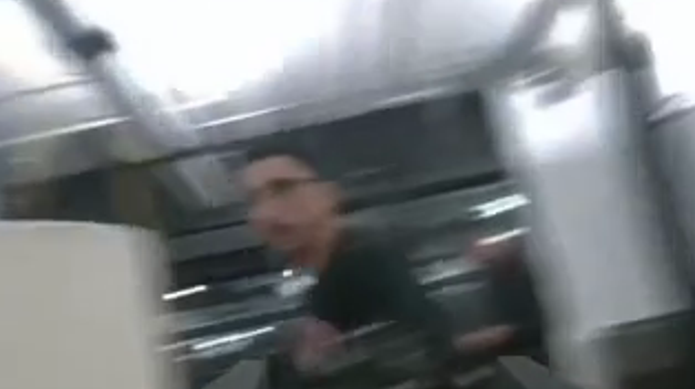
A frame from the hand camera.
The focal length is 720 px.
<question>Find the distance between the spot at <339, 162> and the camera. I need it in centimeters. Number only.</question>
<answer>426.1</answer>
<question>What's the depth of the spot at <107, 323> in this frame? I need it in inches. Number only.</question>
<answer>11.0</answer>
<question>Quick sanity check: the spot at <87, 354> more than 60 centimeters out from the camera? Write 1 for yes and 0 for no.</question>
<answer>0</answer>
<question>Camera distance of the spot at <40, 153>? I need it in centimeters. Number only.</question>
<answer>412.9</answer>
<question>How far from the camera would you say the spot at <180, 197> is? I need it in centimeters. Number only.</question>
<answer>431.2</answer>
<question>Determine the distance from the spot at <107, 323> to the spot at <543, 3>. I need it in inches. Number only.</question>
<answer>147.1</answer>
